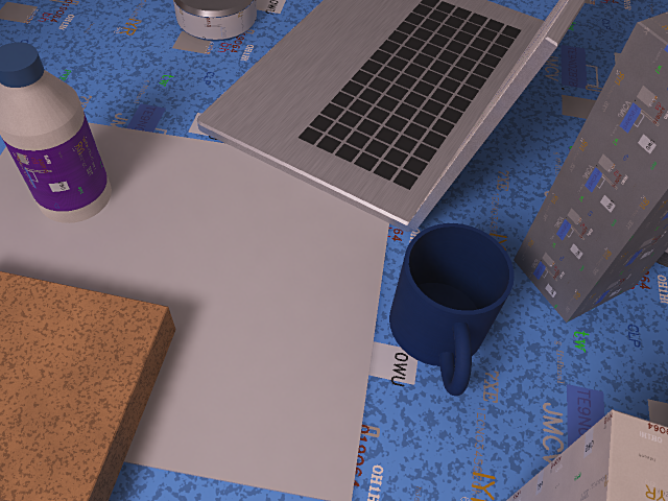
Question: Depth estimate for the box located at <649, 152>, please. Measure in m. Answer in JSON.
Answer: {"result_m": 0.344}

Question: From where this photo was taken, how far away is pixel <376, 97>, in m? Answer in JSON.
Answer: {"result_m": 0.583}

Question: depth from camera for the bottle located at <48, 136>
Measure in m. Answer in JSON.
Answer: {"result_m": 0.420}

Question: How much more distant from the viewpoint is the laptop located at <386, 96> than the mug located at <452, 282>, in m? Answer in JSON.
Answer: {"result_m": 0.112}

